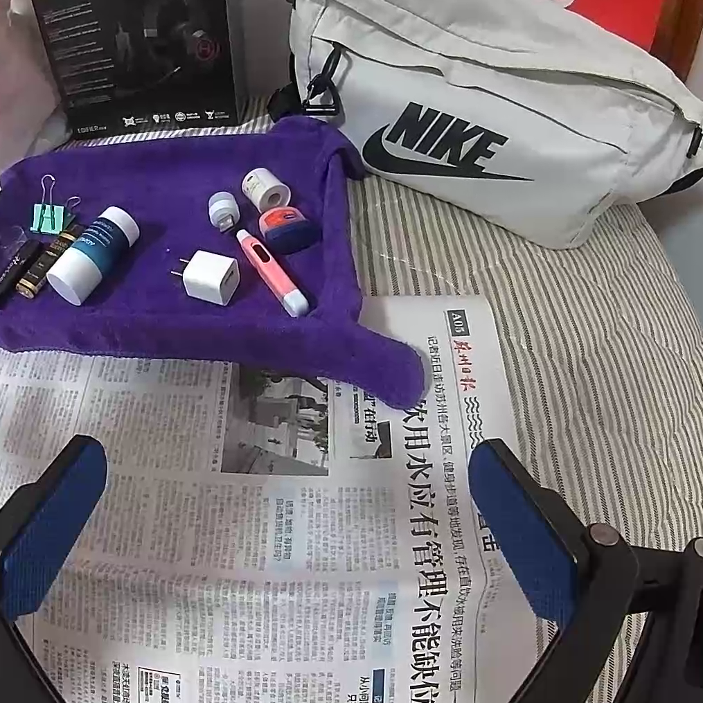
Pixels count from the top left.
### Would a gripper entering from the right border of the photo reach the purple towel at pixel (155, 332) sooner than one entering from the left border?
no

### Which direction, right or left as seen by the camera, moves the white charger plug horizontally farther from the white-and-blue bottle at pixel (93, 256)?
right

### If the white charger plug and the white-and-blue bottle at pixel (93, 256) swapped places, on which side of the white charger plug would the white-and-blue bottle at pixel (93, 256) then be in the image, left or right?
right

